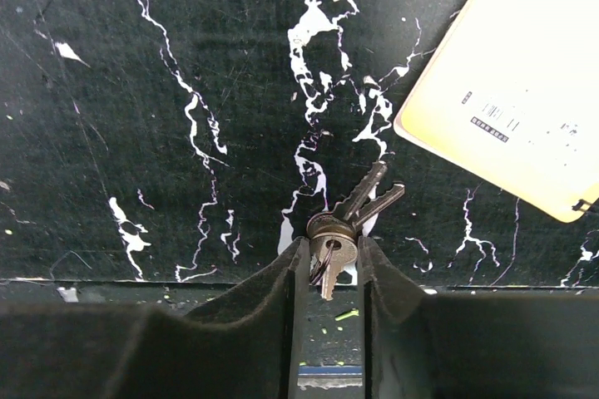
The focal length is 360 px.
Turn the image upside down: which of the tiny metal key located at (334,226) or the yellow spiral notebook would now appear higher?
the tiny metal key
Is it true that the yellow spiral notebook is anywhere but the right half of the image?
no
Scanning the camera image from right to left, does the yellow spiral notebook show up later than the gripper?
no
